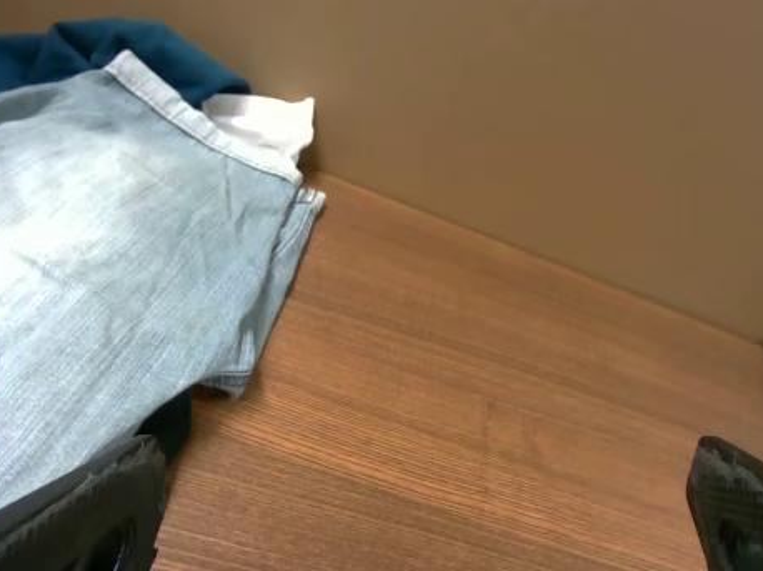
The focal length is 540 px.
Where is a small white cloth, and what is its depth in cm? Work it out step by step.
Position in the image: (267, 120)
Opposite edges: (218, 125), (312, 131)
Size in pixels = sqrt((312 - 218)^2 + (131 - 125)^2) = 94 px
True size: about 9.1 cm
Depth = focal length * true size / size in pixels = 540 * 9.1 / 94 = 52.3 cm
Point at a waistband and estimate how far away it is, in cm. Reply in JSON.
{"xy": [125, 69], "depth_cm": 46.5}
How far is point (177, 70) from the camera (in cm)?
49.9
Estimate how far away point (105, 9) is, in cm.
53.7
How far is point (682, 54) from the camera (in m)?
0.51
